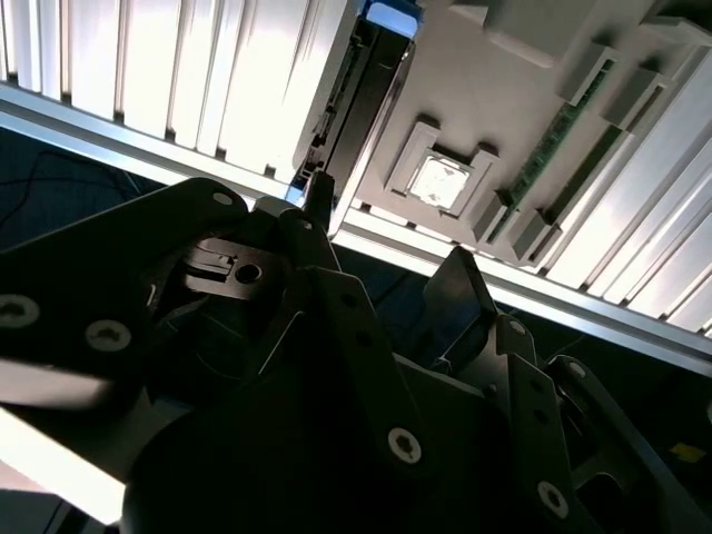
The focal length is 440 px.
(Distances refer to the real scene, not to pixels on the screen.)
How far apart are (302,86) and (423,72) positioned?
0.083 metres

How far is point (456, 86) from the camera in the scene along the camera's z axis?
289mm

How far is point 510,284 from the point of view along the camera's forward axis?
38.2cm

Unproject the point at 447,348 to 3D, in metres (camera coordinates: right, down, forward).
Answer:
(0.028, 0.025, 0.132)

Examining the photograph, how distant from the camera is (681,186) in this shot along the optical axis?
1.050 ft

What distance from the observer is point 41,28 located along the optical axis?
0.298 metres

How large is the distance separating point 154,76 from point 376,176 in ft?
0.567

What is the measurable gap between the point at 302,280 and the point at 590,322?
37.1cm

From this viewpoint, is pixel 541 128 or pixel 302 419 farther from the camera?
pixel 541 128

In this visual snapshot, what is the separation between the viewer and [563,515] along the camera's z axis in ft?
0.217

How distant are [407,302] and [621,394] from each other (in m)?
0.822

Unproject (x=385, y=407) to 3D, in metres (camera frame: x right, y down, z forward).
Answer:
(0.005, 0.022, 0.067)

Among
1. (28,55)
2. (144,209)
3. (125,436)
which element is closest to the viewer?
(125,436)

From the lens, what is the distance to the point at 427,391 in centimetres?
8.6

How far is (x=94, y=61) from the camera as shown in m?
0.307

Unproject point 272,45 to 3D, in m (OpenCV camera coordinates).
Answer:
(-0.055, -0.146, 0.292)

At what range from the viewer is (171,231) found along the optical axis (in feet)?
0.288

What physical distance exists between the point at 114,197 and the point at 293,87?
116.9cm

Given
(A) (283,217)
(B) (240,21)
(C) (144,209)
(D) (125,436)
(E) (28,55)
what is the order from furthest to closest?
(E) (28,55), (B) (240,21), (A) (283,217), (C) (144,209), (D) (125,436)

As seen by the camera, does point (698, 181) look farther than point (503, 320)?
Yes

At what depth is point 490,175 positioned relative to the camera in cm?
31.0

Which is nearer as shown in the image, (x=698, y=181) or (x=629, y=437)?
(x=629, y=437)

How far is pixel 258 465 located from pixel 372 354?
0.026m
